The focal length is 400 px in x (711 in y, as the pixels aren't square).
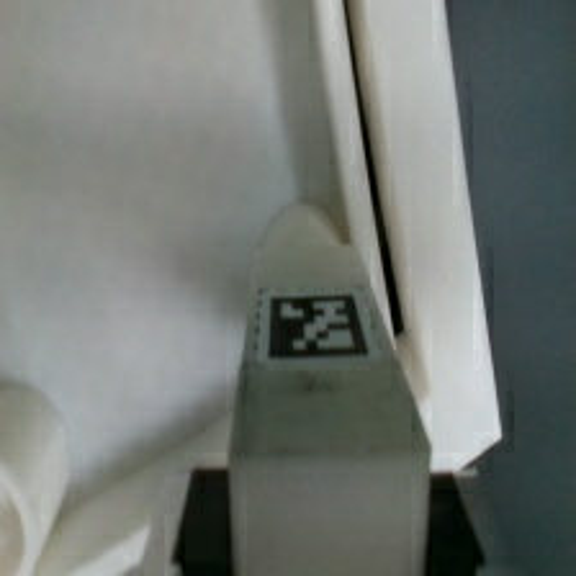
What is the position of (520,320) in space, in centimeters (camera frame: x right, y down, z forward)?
(8.9, 0.8, 15.8)

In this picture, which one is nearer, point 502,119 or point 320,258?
point 320,258

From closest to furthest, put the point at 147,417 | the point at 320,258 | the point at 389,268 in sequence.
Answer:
the point at 320,258 < the point at 389,268 < the point at 147,417

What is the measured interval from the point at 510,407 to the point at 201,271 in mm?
126

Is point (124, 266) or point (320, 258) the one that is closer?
point (320, 258)

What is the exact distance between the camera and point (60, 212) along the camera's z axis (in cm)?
14.2

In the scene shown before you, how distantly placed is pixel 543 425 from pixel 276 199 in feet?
0.401

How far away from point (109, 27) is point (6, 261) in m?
0.061

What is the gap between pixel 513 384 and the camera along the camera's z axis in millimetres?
163

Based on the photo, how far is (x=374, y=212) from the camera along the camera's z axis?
0.128 meters

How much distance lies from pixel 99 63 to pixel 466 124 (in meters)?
0.125

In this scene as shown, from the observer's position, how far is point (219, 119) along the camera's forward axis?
13.8 centimetres

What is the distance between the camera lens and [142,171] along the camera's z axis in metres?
0.140

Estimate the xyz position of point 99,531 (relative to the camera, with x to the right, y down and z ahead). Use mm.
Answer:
(-72, 52, 151)

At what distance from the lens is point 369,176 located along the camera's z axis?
12.7cm

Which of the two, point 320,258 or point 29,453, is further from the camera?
point 29,453

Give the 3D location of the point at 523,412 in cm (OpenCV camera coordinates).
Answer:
(9.4, 3.0, 16.6)

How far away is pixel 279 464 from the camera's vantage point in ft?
0.203

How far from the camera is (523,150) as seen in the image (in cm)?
14.6

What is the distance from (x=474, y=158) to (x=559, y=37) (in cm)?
3.6

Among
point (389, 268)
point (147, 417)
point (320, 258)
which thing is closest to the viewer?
point (320, 258)

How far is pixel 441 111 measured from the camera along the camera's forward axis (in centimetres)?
11.4

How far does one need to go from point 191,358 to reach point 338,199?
0.064 m
